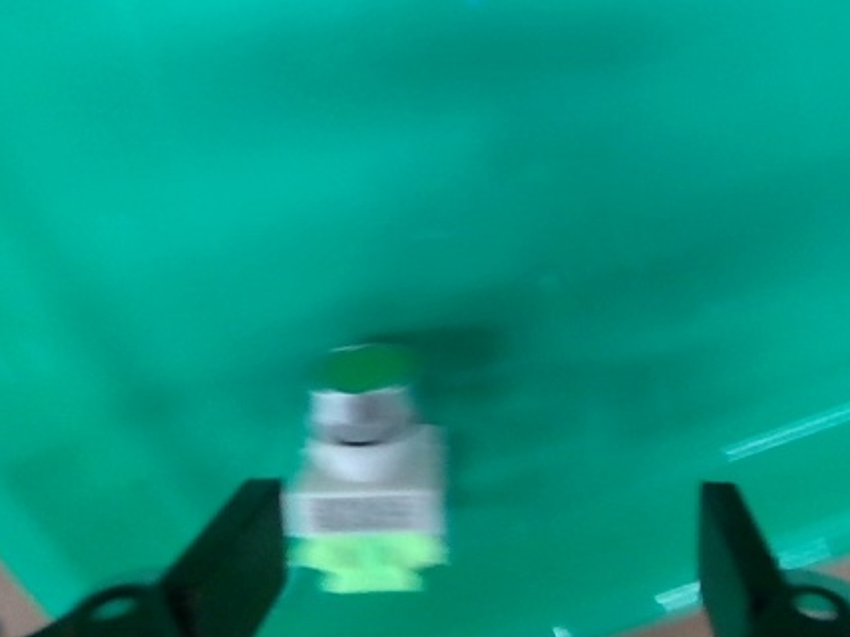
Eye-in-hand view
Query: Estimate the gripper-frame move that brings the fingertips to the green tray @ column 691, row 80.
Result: Right by 1.9 inches / up by 3.7 inches / forward by 1.6 inches
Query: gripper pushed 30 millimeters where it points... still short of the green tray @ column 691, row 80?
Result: Yes
